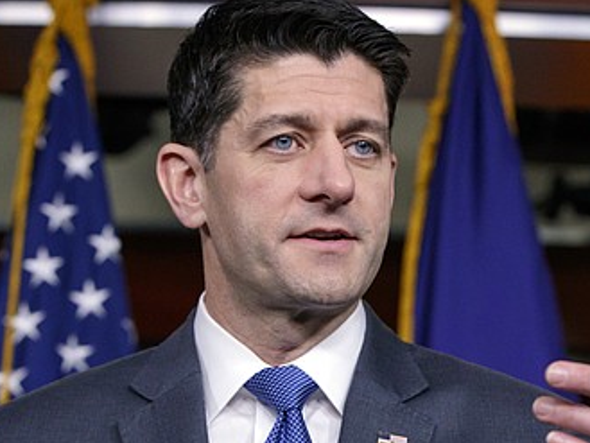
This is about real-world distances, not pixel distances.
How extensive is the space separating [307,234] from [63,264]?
168 centimetres

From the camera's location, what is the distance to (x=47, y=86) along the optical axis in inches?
131

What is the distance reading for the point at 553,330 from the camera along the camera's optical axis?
3149 millimetres

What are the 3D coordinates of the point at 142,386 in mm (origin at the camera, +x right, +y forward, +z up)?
(-168, 1877, -182)

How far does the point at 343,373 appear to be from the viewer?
183 centimetres

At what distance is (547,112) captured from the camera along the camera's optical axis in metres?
4.95

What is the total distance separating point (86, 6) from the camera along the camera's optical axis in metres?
3.21

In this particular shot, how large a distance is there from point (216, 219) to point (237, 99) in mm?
135

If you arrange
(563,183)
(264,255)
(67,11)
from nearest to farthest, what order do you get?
1. (264,255)
2. (67,11)
3. (563,183)

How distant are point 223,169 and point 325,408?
28 cm

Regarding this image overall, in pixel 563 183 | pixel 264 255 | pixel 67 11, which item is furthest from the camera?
pixel 563 183

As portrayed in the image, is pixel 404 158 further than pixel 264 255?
Yes

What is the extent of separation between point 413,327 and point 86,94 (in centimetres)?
80

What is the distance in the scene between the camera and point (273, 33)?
1.85 m

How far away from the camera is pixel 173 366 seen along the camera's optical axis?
189cm

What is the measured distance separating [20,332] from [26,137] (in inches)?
15.0

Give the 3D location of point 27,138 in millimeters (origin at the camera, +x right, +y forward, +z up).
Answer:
(-523, 3350, 161)

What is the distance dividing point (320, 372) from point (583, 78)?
181 cm

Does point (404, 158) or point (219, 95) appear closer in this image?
point (219, 95)

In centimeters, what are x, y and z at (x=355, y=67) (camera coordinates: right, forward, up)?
(7, 183, 16)

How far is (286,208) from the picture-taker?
5.86 ft

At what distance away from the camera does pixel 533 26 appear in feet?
10.8

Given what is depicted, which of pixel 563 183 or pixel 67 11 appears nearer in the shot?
pixel 67 11
